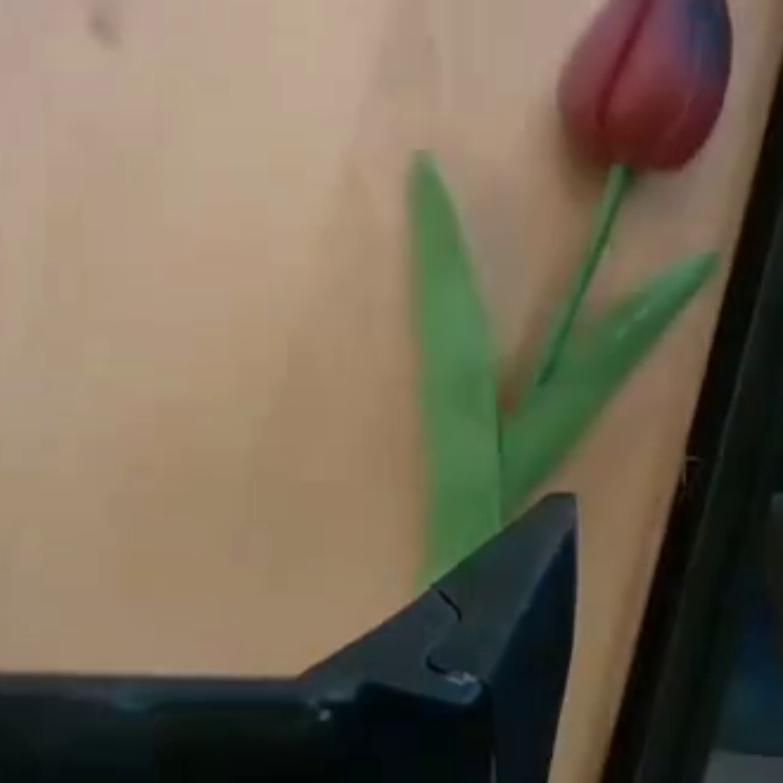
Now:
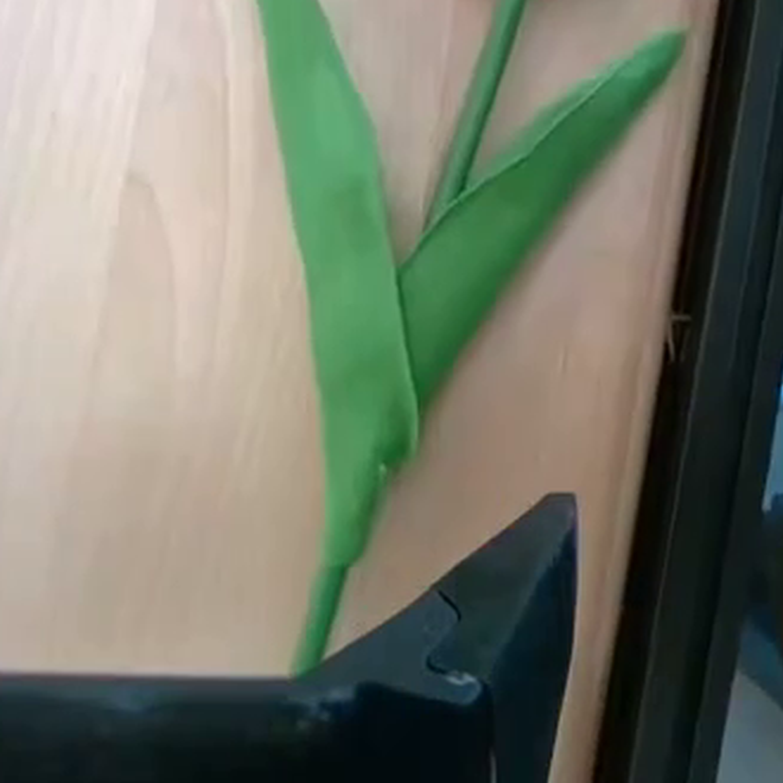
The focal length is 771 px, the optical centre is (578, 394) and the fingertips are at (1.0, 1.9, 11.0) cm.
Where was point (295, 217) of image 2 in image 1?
[426, 394]
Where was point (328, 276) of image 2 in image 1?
[444, 431]
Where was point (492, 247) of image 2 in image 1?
[567, 413]
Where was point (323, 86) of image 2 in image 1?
[454, 294]
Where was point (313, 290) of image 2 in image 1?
[436, 448]
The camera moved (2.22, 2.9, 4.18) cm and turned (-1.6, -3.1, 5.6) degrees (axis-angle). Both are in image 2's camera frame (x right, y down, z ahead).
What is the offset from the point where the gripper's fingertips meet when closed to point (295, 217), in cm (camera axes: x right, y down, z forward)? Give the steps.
Match in image 1: (426, 394)
Lens distortion: small
With the camera's turn undone = (426, 394) rotated by (1.6, 3.1, -5.6) degrees = (469, 385)
Shift in x = 469 - 295 = 174 px
Pixels from centre = 469 - 578 = -109 px
Depth = (focal length · move right - pixels from centre · move ahead) / shift = (771 · 2.22 - (-109) · 4.18) / 174 = (1711.62 - (-455.62)) / 174 = 2167.24 / 174 = 12.5 cm
Right of the camera = (x - centre x) · depth / focal length = (295 - 578) · 12.5 / 771 = -4.6 cm
Down from the camera = (y - centre y) · depth / focal length = (217 - 394) · 12.5 / 771 = -2.9 cm
From the fingertips = (right, down, depth) - fingertips = (-4.6, -2.9, 12.5) - (1.0, 1.9, 11.0) = (-5.6, -4.8, 1.5) cm
Between the fingers? no
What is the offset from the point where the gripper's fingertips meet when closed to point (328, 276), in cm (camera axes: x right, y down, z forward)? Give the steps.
Match in image 1: (444, 431)
Lens distortion: small
With the camera's turn undone = (444, 431) rotated by (1.6, 3.1, -5.6) degrees = (490, 420)
Shift in x = 490 - 328 = 162 px
Pixels from centre = 490 - 578 = -88 px
Depth = (focal length · move right - pixels from centre · move ahead) / shift = (771 · 2.22 - (-88) · 4.18) / 162 = (1711.62 - (-367.84)) / 162 = 2079.46 / 162 = 12.8 cm
Right of the camera = (x - centre x) · depth / focal length = (328 - 578) · 12.8 / 771 = -4.2 cm
Down from the camera = (y - centre y) · depth / focal length = (276 - 394) · 12.8 / 771 = -2.0 cm
From the fingertips = (right, down, depth) - fingertips = (-4.2, -2.0, 12.8) - (1.0, 1.9, 11.0) = (-5.2, -3.9, 1.8) cm
Between the fingers? no
